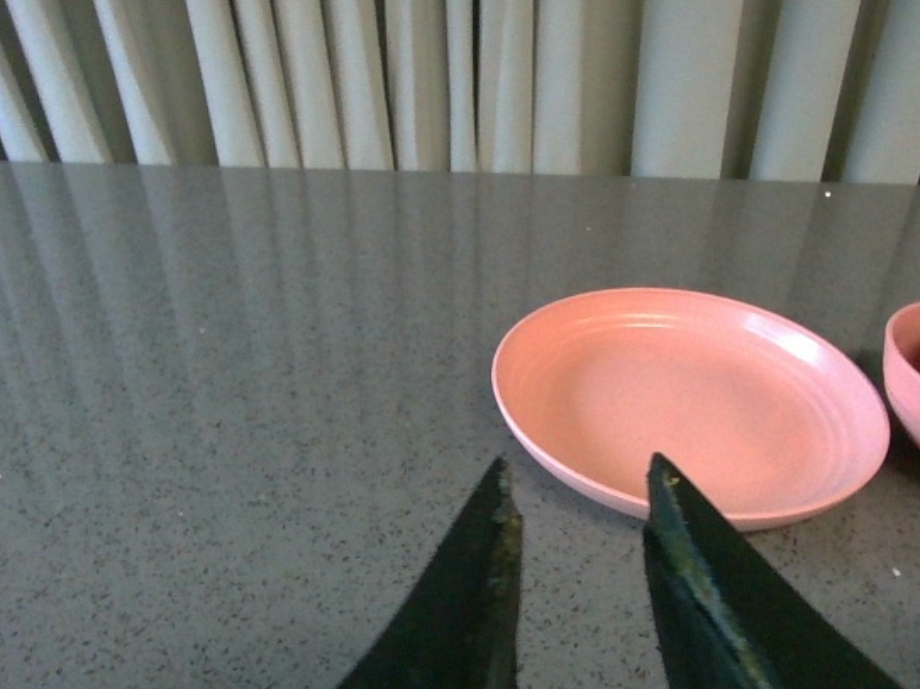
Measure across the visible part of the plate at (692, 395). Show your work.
True size ≈ 18.8 cm
Edges: (491, 382), (888, 432)
Size in the image = sqrt((888 - 491)^2 + (432 - 382)^2) = 400 px
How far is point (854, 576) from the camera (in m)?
0.275
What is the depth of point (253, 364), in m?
0.402
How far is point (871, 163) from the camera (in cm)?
72.1
